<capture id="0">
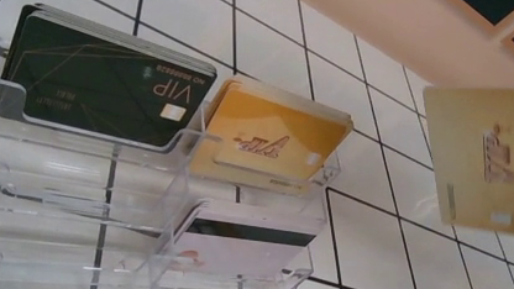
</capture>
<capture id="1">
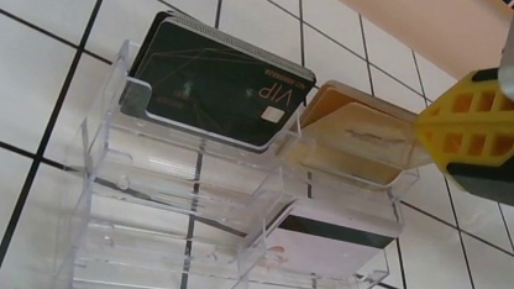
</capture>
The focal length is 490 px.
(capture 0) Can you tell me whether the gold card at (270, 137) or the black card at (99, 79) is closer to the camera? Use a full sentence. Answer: Checking the gold card at (270, 137) against the black card at (99, 79), the one with less depth is the black card.
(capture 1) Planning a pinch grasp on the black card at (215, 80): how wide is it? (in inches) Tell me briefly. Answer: The black card at (215, 80) has a width of 2.0 inches.
